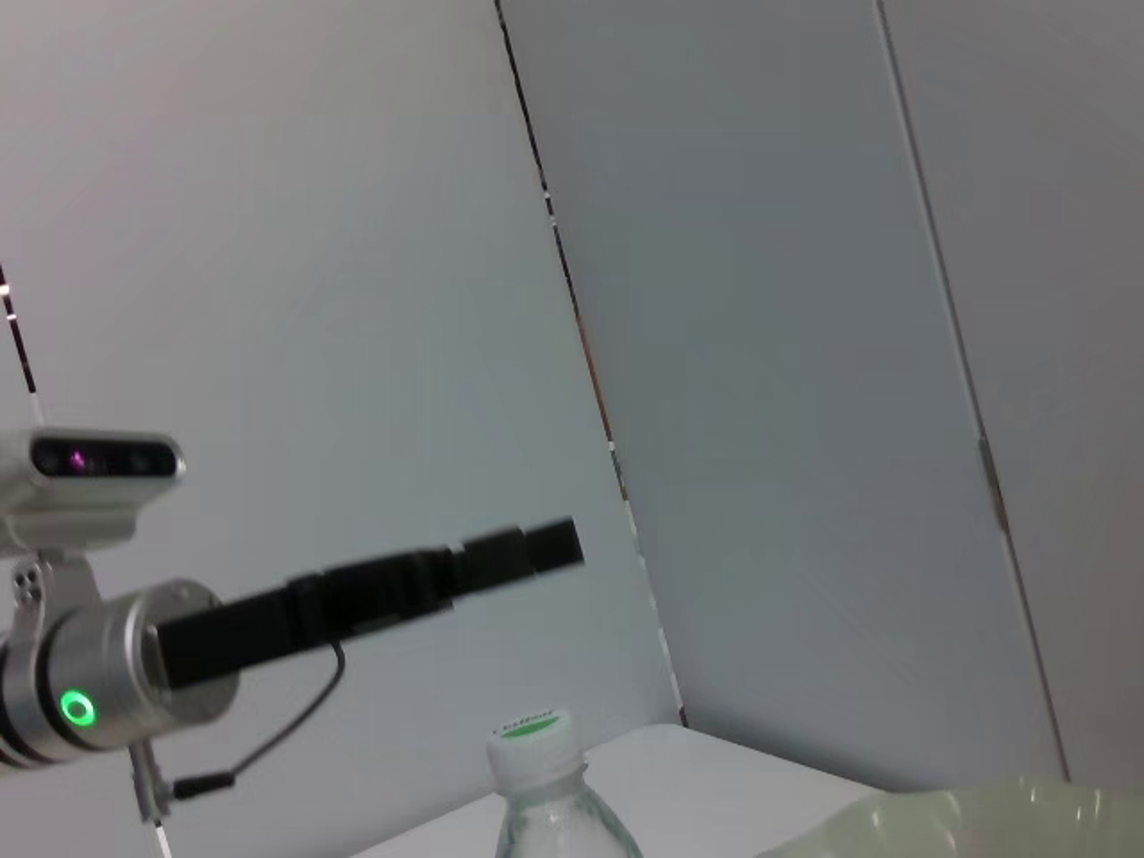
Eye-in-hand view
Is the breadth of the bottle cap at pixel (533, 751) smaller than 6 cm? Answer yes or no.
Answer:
yes
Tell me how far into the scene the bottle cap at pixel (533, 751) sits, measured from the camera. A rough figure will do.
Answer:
36 cm
